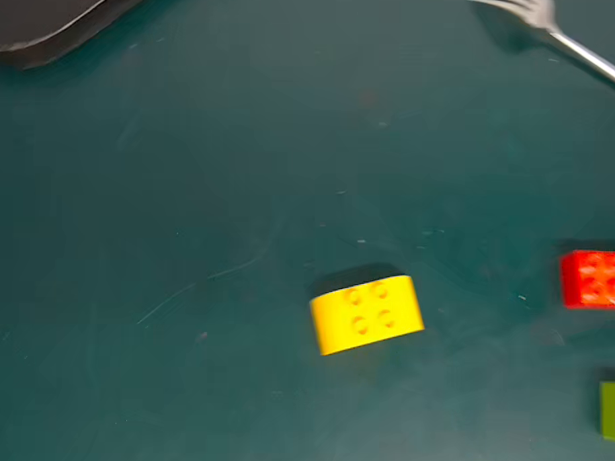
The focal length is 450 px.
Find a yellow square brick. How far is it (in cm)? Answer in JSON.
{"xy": [368, 313], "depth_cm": 25.9}
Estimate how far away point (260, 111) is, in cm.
30.0
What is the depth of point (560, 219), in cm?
30.9
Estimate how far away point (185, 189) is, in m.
0.283
